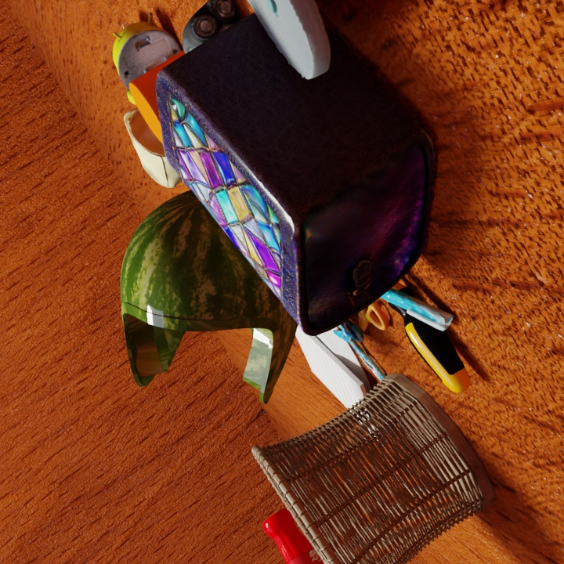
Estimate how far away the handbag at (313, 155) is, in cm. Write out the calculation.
Opposite edges: (207, 40), (397, 281)
Physical span ≈ 24.5 cm
Span in the image = √((397 − 207)² + (281 − 40)²) = 307 px
Focal length ≈ 720 px
Distance = focal length × physical span / span in the image = 720 × 24.5 / 307 = 57.5 cm
